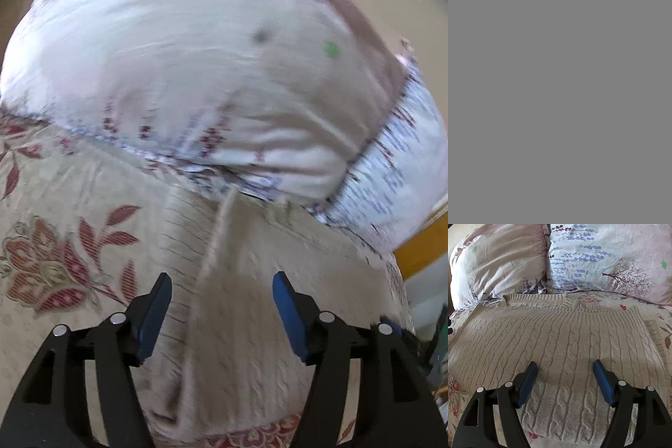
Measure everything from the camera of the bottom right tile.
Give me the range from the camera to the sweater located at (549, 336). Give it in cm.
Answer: 14.5 centimetres
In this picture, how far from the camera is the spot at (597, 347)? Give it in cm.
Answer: 12.5 centimetres
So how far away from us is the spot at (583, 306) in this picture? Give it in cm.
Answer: 20.5 centimetres
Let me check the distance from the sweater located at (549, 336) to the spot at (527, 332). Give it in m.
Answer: 0.036 metres
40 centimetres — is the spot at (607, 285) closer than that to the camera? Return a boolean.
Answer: true
